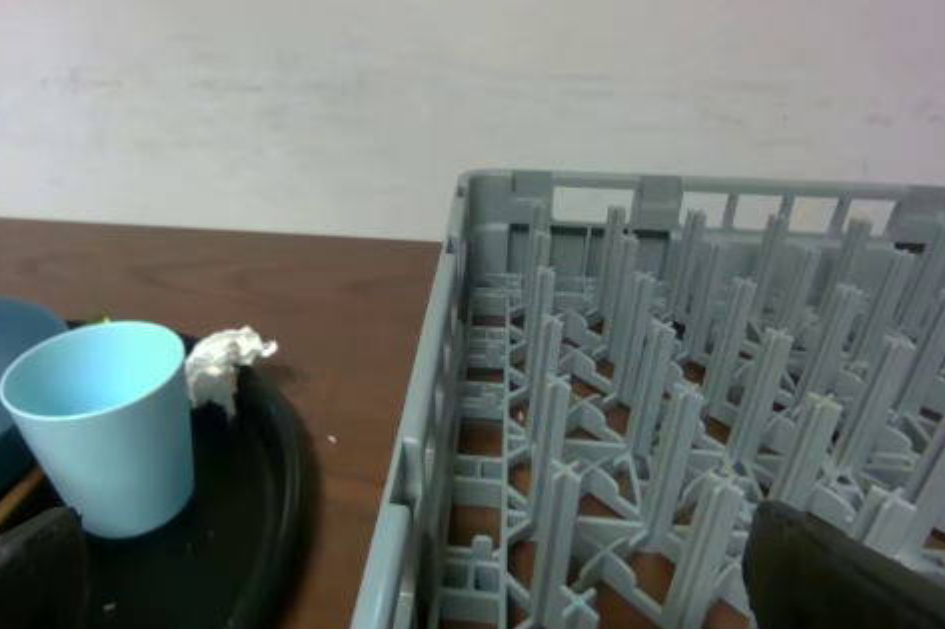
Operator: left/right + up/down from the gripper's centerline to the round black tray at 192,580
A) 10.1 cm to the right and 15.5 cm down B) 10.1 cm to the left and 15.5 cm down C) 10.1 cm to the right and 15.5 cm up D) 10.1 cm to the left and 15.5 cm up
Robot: B
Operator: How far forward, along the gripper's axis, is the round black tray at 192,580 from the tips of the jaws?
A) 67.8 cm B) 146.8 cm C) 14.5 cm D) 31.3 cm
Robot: C
